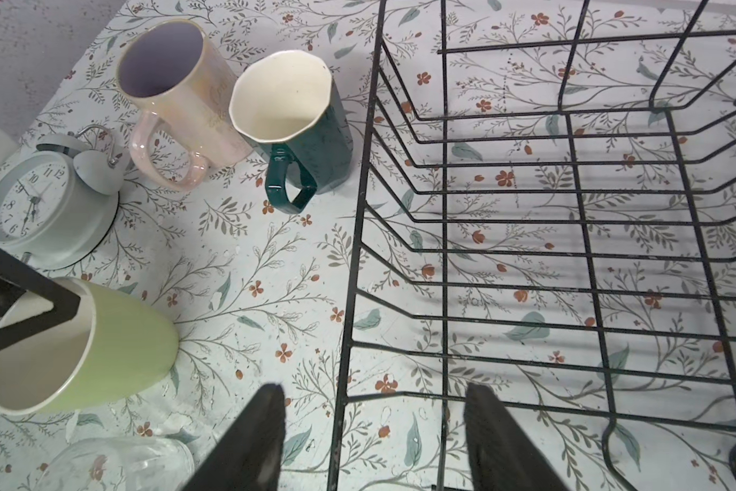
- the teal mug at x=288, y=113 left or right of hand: left
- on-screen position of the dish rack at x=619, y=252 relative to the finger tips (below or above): above
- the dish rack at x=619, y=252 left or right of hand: right
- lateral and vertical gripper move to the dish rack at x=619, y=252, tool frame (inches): 8.0 to the right / 3.2 down
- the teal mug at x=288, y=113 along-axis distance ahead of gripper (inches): 9.7
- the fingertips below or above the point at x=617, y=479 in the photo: above
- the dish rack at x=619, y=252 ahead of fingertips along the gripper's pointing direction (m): 0.182
